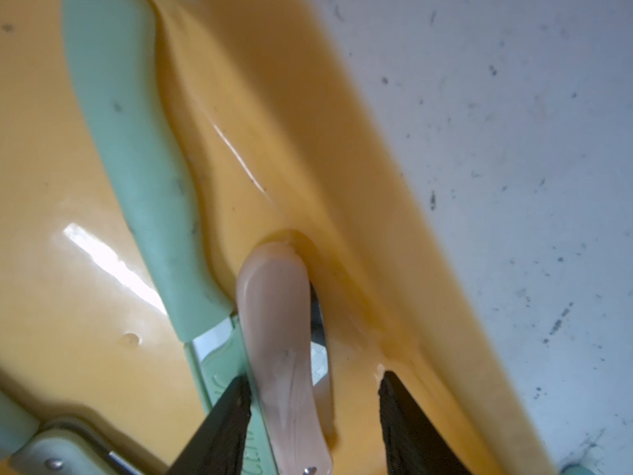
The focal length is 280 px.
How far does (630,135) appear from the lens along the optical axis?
9.5cm

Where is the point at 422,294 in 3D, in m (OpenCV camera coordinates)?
(0.039, 0.019, 0.104)

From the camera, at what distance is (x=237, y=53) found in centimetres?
7.2

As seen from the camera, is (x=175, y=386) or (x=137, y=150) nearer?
(x=137, y=150)

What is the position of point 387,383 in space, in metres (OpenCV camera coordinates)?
(0.022, 0.043, 0.089)

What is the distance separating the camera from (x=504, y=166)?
9.2 centimetres

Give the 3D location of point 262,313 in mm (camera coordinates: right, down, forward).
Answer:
(-16, 20, 80)

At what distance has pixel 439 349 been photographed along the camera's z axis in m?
0.11

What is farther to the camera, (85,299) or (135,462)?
(135,462)

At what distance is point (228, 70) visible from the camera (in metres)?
0.07

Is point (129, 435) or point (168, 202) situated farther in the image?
point (129, 435)

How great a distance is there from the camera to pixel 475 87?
83mm

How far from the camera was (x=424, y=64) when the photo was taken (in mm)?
79

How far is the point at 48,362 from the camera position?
0.09 metres

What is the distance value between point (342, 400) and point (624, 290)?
0.404 feet

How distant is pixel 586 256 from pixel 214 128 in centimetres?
14.0

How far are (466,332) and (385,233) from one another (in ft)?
0.18

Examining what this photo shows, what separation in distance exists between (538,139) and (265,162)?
8.8cm

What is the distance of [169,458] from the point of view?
0.11 meters

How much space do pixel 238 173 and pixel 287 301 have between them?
0.04 m

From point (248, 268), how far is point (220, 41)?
5.6 cm
